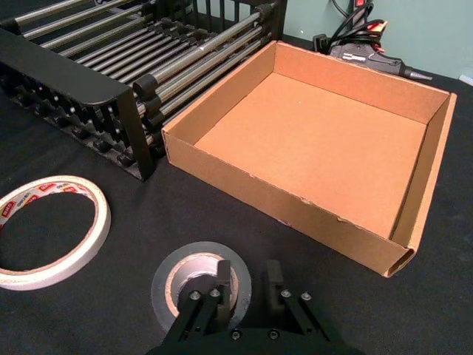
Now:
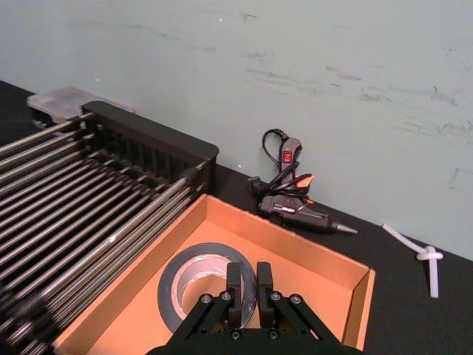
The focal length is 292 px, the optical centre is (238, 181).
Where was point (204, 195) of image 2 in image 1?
[273, 41]
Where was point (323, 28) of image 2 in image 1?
out of view
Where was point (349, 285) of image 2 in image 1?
[424, 119]
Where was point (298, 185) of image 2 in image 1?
[369, 29]
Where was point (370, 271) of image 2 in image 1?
[451, 95]
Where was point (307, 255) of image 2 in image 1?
[381, 91]
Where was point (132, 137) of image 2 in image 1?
out of view
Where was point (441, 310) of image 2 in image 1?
out of view
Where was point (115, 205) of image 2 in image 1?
hidden
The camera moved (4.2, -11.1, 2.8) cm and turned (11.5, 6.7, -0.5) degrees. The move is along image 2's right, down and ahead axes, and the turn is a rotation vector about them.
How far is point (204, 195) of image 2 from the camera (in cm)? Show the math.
Same point in image 1: (273, 41)
Lens distortion: small
Without the rotation = (273, 41) rotated by (-11.5, -6.7, 0.5) degrees = (238, 108)
Parallax in y = 108 - 195 = -87 px
Pixels from centre = 108 - 181 = -73 px
Depth = (focal length * move down - pixels from centre * move ahead) / parallax = (292 * (-11.1) - (-73) * 2.8) / (-87) = (-3241.2 - (-204.4)) / (-87) = -3036.8 / (-87) = 34.9 cm
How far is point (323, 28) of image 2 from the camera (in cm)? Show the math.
Same point in image 1: out of view, so can't triangulate
Depth by eye ~ 30.2 cm
